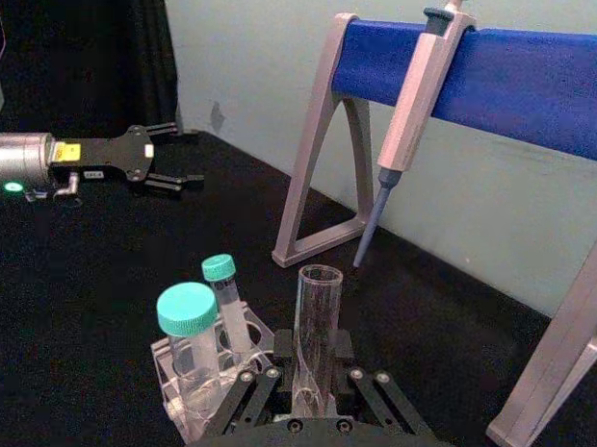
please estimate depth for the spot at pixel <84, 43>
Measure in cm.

81.6 cm.

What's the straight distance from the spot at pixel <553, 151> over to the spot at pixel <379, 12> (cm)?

25.3 cm.

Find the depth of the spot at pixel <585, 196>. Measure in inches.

13.8 in.

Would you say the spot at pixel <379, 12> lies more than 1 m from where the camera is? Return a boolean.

False

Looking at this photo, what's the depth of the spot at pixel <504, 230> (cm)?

41.8 cm.

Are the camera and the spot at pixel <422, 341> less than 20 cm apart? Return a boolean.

False

